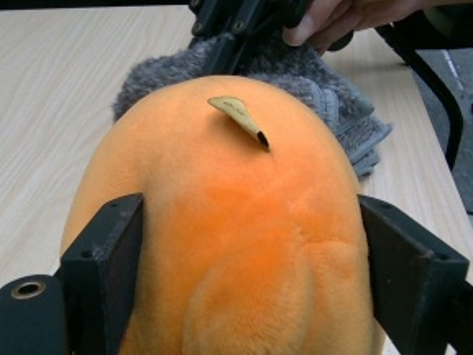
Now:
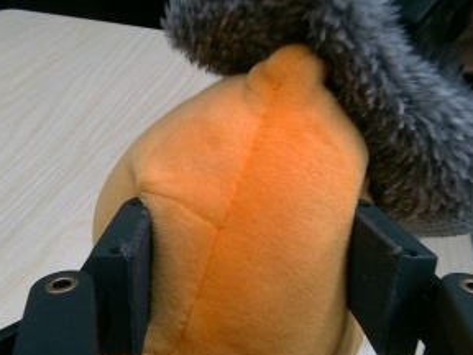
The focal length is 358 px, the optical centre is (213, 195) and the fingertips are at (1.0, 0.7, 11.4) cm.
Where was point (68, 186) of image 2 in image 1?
[38, 169]
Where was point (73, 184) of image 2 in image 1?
[43, 167]
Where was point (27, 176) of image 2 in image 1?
out of view
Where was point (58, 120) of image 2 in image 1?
[17, 110]
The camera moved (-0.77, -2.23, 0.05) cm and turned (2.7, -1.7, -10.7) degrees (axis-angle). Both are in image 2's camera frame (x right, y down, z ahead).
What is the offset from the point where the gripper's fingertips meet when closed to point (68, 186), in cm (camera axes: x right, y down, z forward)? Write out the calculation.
Same point in image 1: (38, 169)
Lens distortion: small
With the camera's turn undone = (38, 169) rotated by (-2.7, 1.7, 10.7) degrees = (58, 156)
Shift in y = 156 - 186 = -30 px
Pixels from centre = 156 - 195 = -39 px
Depth = (focal length * move down - pixels from centre * move ahead) / shift = (358 * (-2.23) - (-39) * 0.05) / (-30) = (-798.34 - (-1.95)) / (-30) = -796.39 / (-30) = 26.5 cm
Right of the camera = (x - centre x) * depth / focal length = (68 - 213) * 26.5 / 358 = -10.7 cm
Down from the camera = (y - centre y) * depth / focal length = (186 - 195) * 26.5 / 358 = -0.7 cm
From the fingertips = (right, down, depth) - fingertips = (-10.7, -0.7, 26.5) - (1.0, 0.7, 11.4) = (-11.7, -1.4, 15.1) cm
Is that point where the fingertips would close? no
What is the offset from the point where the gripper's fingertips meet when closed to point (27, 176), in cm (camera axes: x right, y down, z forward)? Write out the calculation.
Same point in image 1: out of view, so can't triangulate
Estimated depth ~ 26.9 cm
Right of the camera = (x - centre x) * depth / focal length = (27 - 213) * 26.9 / 358 = -14.0 cm
Down from the camera = (y - centre y) * depth / focal length = (176 - 195) * 26.9 / 358 = -1.4 cm
From the fingertips = (right, down, depth) - fingertips = (-14.0, -1.4, 26.9) - (1.0, 0.7, 11.4) = (-15.0, -2.1, 15.5) cm
Is that point where the fingertips would close? no
